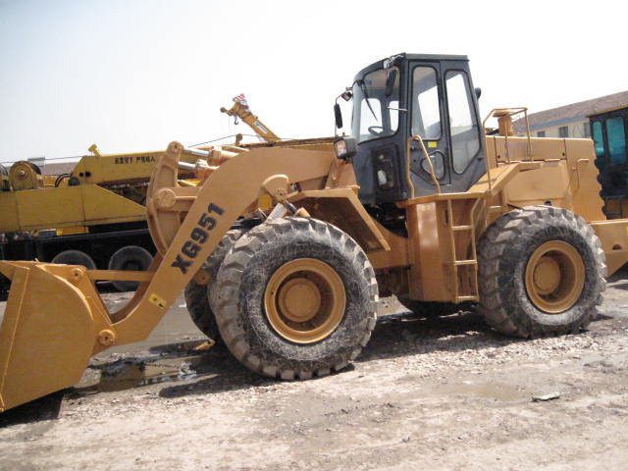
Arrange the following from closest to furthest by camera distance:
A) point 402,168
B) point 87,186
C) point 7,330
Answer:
point 7,330 < point 402,168 < point 87,186

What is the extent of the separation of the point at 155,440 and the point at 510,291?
3543 mm

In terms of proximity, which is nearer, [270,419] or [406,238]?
[270,419]

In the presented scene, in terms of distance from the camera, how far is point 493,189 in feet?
18.7

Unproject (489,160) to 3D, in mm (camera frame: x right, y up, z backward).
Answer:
(1996, 855, -6453)

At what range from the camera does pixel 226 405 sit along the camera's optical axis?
4137 millimetres

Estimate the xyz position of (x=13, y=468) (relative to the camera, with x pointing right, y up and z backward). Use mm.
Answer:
(-1727, -1338, -3252)

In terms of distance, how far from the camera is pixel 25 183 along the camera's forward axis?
1293cm

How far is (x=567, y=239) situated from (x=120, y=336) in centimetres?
434

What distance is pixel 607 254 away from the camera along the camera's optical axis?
22.0ft

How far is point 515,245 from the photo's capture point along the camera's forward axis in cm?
549

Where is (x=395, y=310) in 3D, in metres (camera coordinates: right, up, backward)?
(1.18, -1.08, -8.17)

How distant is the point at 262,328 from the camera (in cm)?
453

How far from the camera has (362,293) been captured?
4840 mm

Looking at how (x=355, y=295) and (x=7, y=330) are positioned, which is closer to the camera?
(x=7, y=330)

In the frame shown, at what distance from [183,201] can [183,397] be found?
163cm

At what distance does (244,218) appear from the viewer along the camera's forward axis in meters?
5.63

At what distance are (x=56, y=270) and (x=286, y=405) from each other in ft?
6.75

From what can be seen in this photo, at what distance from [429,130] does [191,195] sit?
2.56 meters

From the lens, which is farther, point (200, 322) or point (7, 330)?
point (200, 322)

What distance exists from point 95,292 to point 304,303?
1707 mm

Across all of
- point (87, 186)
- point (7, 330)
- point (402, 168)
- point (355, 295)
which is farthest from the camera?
point (87, 186)

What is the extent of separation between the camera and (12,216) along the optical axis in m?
12.8
